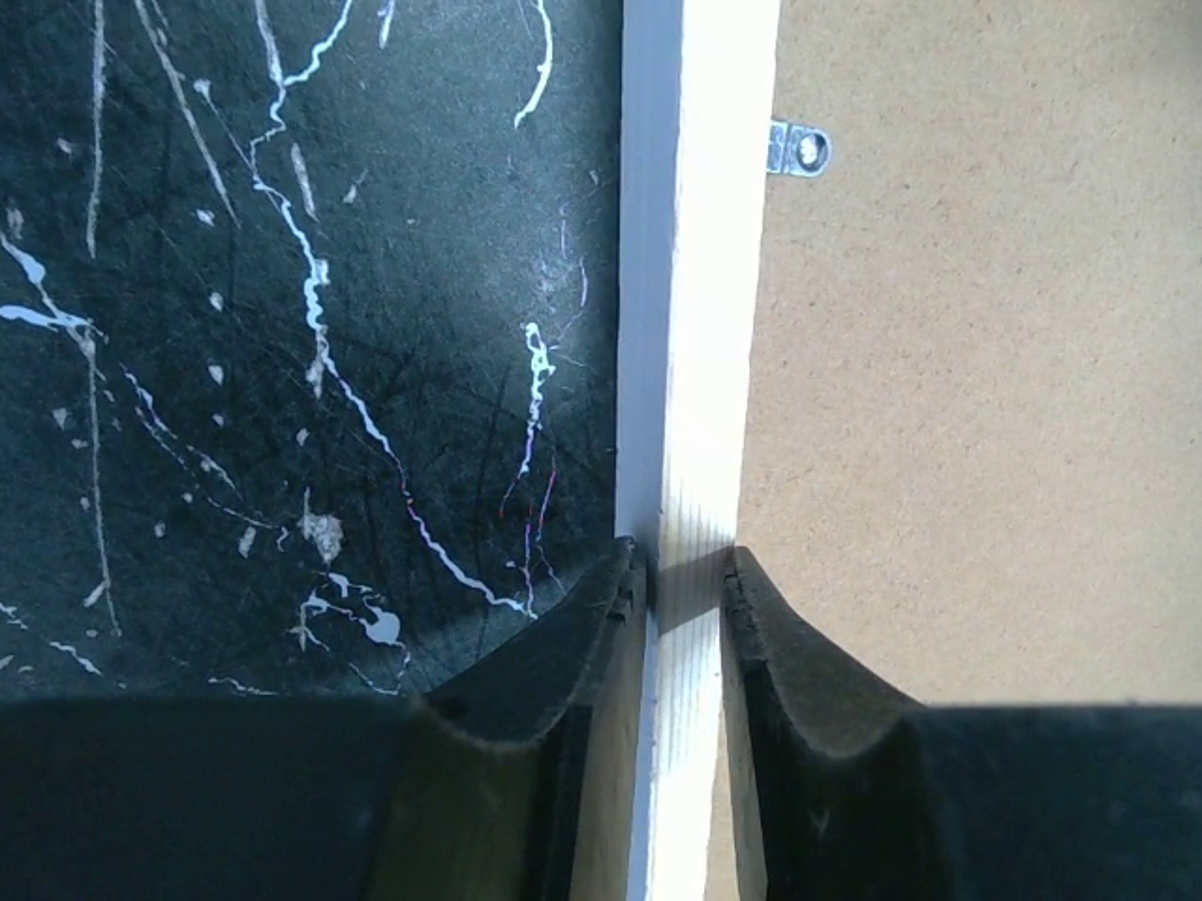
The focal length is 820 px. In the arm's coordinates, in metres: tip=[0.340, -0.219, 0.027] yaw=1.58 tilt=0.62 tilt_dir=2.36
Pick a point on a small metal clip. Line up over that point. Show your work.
Small metal clip: at (799, 141)
Going straight down, the gripper lands at: (680, 554)
Gap right in the image ≈ 0.025 m
Gap up in the image ≈ 0.070 m
Image right, in the arm's axes = (cos(yaw), sin(yaw)) = (cos(1.58), sin(1.58)) = (-0.009, 1.000)
Image up, in the arm's axes = (-sin(yaw), cos(yaw)) = (-1.000, -0.009)
Move = gap right × image right + gap up × image up = 0.025 × (-0.009, 1.000) + 0.070 × (-1.000, -0.009) = (-0.070, 0.024) m
Goal = tip + move = (0.340, -0.219) + (-0.070, 0.024) = (0.270, -0.195) m
Length of the move = √((-0.070)² + 0.024²) = 0.074 m
Already lined up (within 0.02 m)? 0.074 ≥ 0.02, so no
